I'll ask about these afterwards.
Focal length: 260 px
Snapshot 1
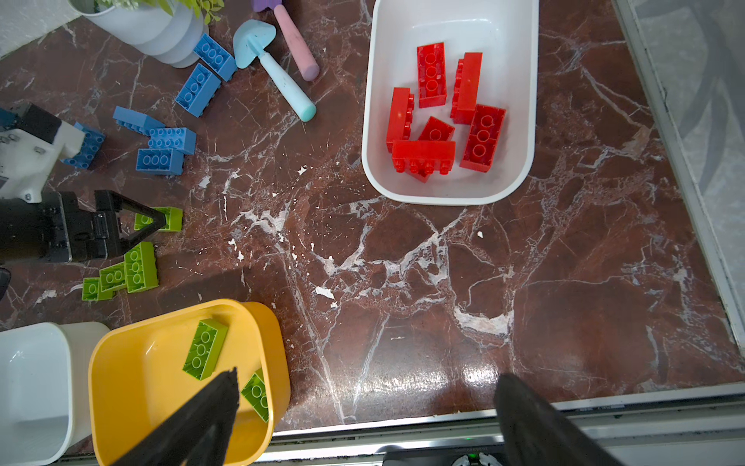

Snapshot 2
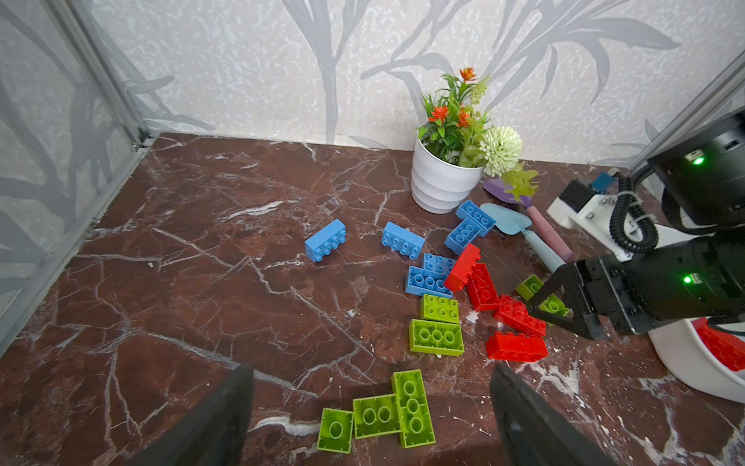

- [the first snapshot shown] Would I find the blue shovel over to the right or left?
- Left
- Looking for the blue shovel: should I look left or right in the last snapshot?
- Right
